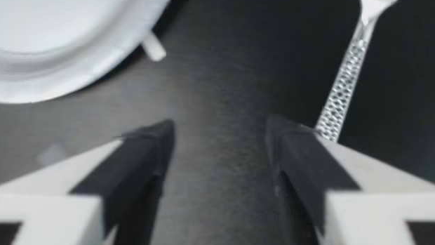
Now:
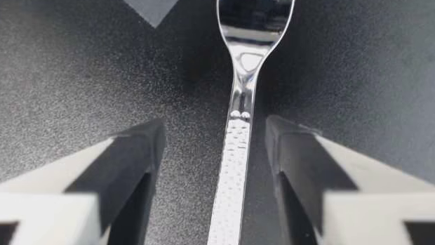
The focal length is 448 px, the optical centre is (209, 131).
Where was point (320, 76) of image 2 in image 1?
[415, 21]
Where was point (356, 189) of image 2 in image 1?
on the gripper
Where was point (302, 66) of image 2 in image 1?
[404, 12]
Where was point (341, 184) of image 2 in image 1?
on the gripper
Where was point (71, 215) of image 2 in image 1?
on the gripper
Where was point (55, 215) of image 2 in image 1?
on the gripper
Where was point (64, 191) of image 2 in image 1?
on the gripper
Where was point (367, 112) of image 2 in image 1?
out of view
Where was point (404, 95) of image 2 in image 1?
out of view
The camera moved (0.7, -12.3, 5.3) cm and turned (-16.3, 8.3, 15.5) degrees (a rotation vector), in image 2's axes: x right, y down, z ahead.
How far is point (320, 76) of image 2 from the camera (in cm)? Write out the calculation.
Same point in image 1: (415, 21)
Lens distortion: small
Corrected for the turn = (415, 21) rotated by (16.3, -8.3, -15.5) degrees = (306, -167)
Shift in y = -167 - 76 = -243 px
Pixels from centre = -167 - 131 = -298 px
Depth = (focal length × move down - pixels from centre × move ahead) / shift = (448 × (-12.3) - (-298) × 5.3) / (-243) = (-5510.4 - (-1579.4)) / (-243) = -3931 / (-243) = 16.2 cm
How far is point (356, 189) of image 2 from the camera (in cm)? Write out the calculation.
Same point in image 1: it moves with the camera, so can't triangulate
Depth ≈ 7.1 cm
